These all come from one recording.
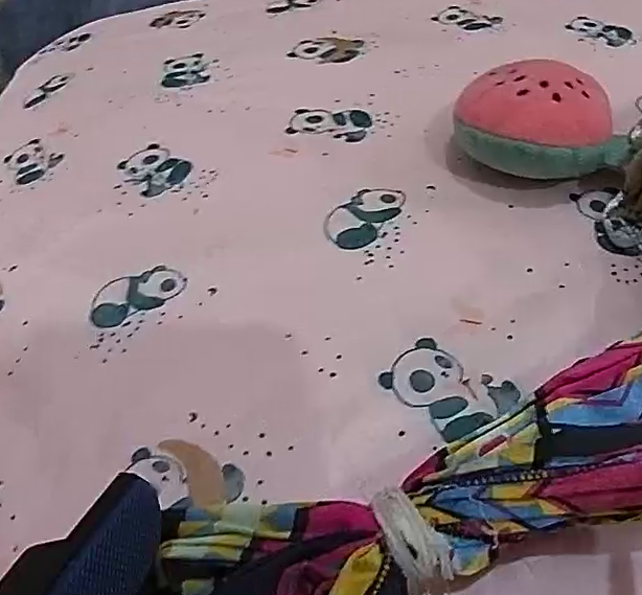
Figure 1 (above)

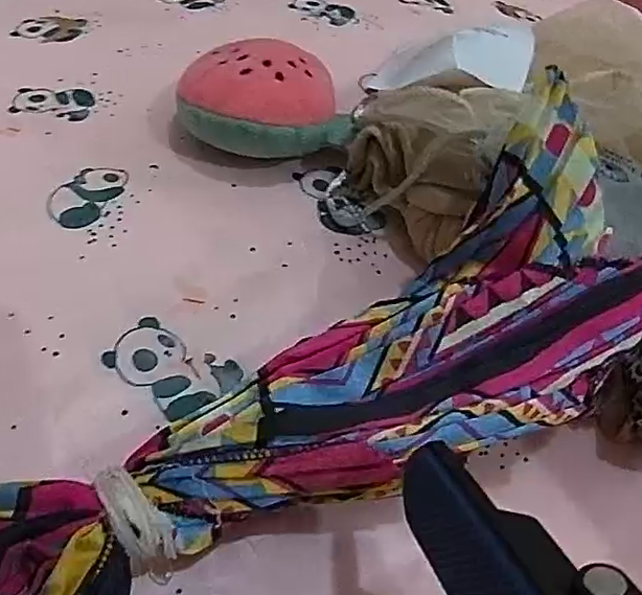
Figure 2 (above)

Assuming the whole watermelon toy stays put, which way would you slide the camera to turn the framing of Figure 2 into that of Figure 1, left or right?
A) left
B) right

A

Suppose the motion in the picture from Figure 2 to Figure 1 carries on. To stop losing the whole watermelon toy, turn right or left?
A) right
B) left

A

